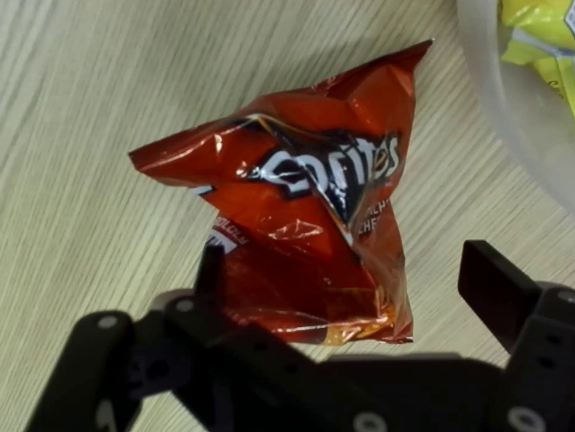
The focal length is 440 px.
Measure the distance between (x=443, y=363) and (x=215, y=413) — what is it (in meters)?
0.05

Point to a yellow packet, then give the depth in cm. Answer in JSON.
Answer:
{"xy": [539, 24], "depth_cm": 12.5}

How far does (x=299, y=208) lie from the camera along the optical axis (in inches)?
5.91

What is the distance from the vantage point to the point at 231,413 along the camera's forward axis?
0.10 meters

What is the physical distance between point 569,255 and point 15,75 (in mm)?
313

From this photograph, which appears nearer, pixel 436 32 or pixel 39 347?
pixel 436 32

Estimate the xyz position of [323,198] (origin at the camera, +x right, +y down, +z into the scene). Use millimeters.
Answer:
(12, -6, 149)

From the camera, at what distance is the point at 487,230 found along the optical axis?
256 mm

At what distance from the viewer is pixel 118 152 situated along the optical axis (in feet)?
0.73

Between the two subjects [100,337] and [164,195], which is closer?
[100,337]

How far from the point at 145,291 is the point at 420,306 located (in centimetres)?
17.2

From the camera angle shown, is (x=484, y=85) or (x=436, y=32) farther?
(x=436, y=32)

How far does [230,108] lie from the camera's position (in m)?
0.21

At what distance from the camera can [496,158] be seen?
0.769ft

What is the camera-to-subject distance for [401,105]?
185 millimetres

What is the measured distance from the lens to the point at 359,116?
165 mm

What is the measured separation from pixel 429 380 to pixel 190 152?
3.72 inches

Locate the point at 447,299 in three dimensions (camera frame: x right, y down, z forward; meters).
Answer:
(0.100, 0.052, 0.281)
